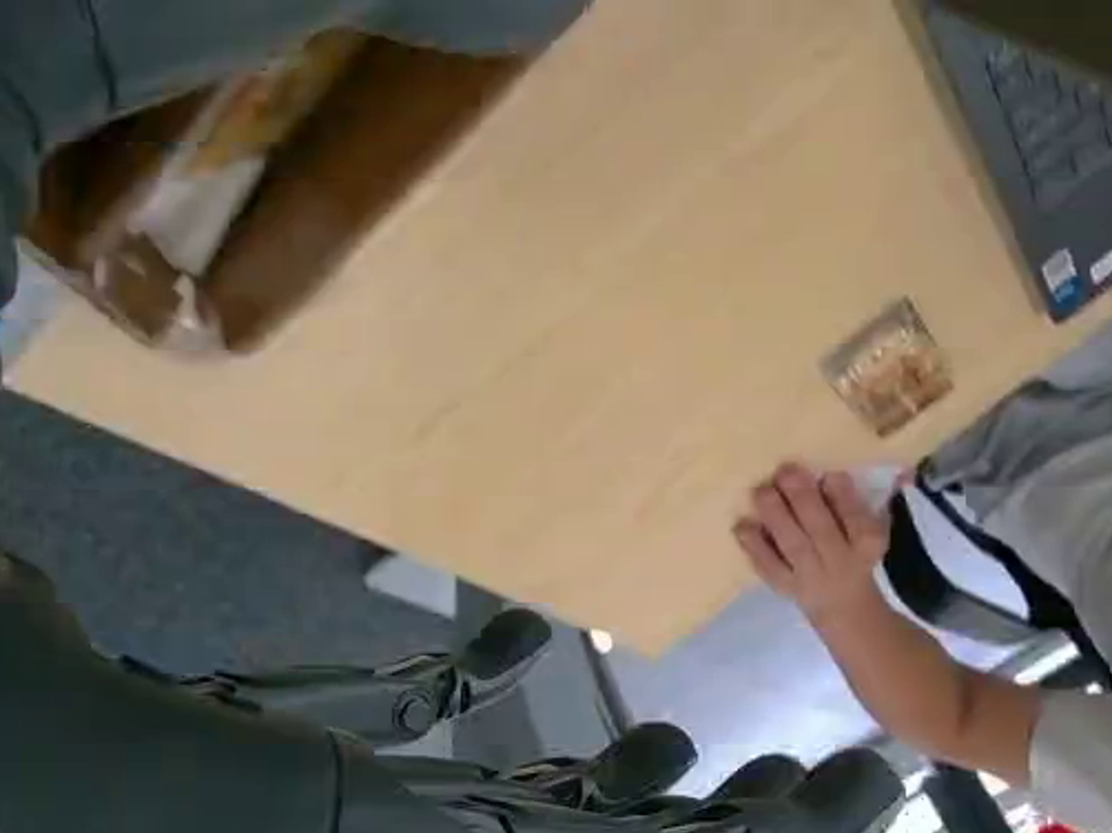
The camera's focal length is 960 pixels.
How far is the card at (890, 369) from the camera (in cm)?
52.8
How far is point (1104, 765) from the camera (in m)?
0.77
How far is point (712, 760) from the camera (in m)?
2.99
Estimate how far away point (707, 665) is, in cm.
251.0
